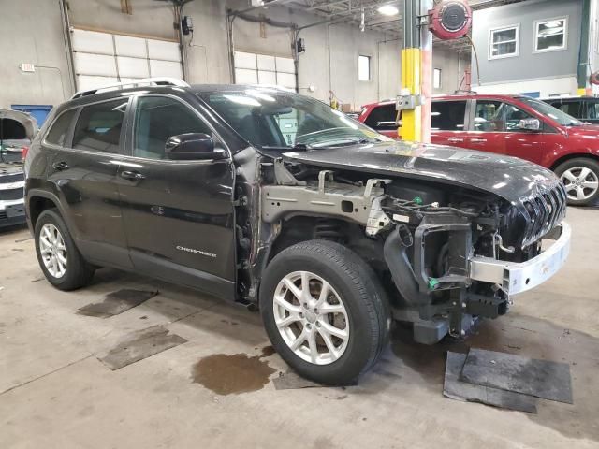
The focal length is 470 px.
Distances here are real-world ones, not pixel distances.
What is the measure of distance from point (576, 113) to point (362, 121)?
4124 mm

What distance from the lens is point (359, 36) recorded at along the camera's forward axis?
21.3m

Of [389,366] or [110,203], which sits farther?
[110,203]

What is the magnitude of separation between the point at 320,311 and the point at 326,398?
0.43 m

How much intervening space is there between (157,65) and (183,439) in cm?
1340

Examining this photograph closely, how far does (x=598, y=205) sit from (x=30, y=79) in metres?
12.5

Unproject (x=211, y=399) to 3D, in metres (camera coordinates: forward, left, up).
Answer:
(2.41, 0.45, -0.90)

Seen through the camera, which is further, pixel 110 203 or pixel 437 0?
pixel 437 0

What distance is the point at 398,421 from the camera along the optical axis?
2188mm

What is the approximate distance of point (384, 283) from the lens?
246 centimetres

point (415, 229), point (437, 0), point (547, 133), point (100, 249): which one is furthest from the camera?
point (437, 0)

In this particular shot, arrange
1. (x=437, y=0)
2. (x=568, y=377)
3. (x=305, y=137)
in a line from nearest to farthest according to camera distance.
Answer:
1. (x=568, y=377)
2. (x=305, y=137)
3. (x=437, y=0)

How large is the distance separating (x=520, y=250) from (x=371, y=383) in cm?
103

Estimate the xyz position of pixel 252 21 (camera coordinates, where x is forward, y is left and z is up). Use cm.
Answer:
(1628, 164, 703)

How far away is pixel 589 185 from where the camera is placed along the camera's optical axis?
704cm

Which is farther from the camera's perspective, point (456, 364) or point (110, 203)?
point (110, 203)

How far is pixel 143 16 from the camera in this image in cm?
1350

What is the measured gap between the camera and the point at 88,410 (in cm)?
236

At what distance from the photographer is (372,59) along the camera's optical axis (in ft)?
72.9

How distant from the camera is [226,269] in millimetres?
2797

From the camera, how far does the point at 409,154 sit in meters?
2.55

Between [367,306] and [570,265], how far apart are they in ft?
10.2

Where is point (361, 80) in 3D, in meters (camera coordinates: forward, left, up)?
(21.62, -2.87, 6.62)
